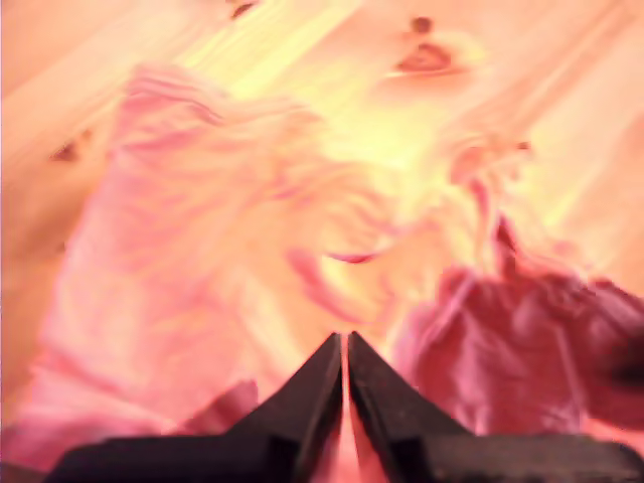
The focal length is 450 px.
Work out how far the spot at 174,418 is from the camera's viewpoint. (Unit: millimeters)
236
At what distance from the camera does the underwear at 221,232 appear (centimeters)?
25.9
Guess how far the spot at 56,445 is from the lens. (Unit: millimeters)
227
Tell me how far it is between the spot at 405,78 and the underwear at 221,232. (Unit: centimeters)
15.3
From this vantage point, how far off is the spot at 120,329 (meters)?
0.242
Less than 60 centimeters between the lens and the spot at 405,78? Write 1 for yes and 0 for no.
1
